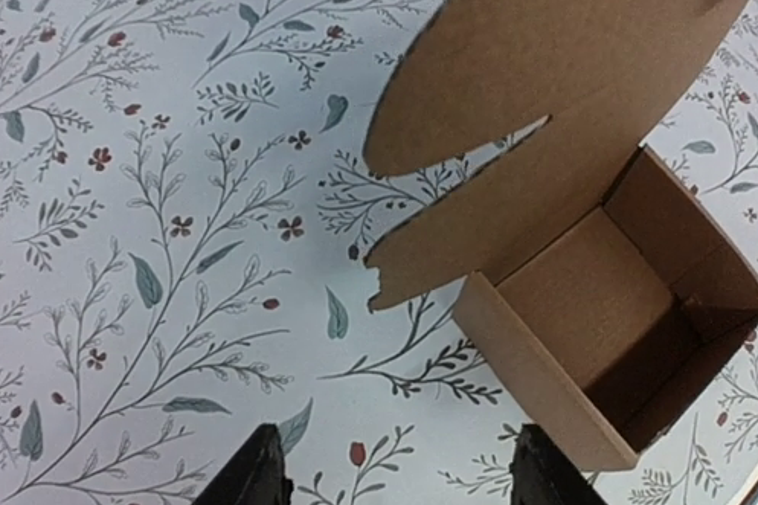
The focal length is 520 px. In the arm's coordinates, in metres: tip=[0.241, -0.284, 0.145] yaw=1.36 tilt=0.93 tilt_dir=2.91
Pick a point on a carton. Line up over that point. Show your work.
Carton: at (615, 316)
Going straight down, the gripper lands at: (390, 448)
Gap right in the image ~ 0.115 m
Gap up in the image ~ 0.061 m
Image right, in the arm's axes = (cos(yaw), sin(yaw)) = (cos(1.36), sin(1.36)) = (0.209, 0.978)
Image up, in the arm's axes = (-sin(yaw), cos(yaw)) = (-0.978, 0.209)
Move = gap right * image right + gap up * image up = 0.115 * (0.209, 0.978) + 0.061 * (-0.978, 0.209) = (-0.036, 0.125) m
Target = tip + move = (0.241, -0.284) + (-0.036, 0.125) = (0.205, -0.159) m
Distance to move = sqrt((-0.036)**2 + 0.125**2) = 0.130 m
Already lined up (within 0.02 m)? 0.130 >= 0.02, so no
